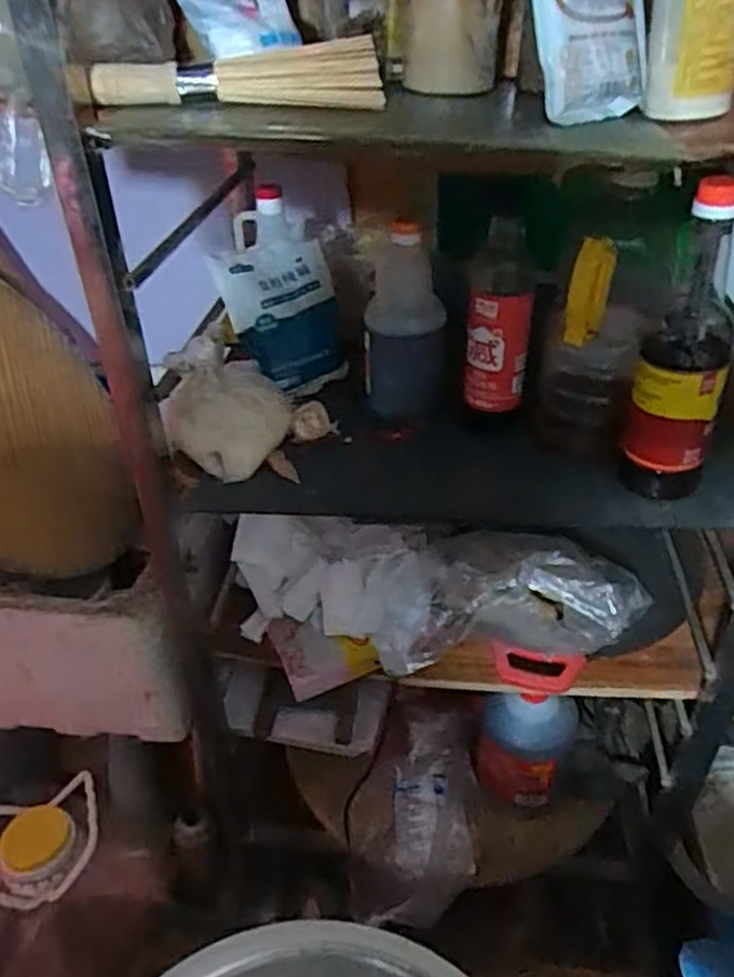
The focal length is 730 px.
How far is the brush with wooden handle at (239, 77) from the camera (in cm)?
56.7
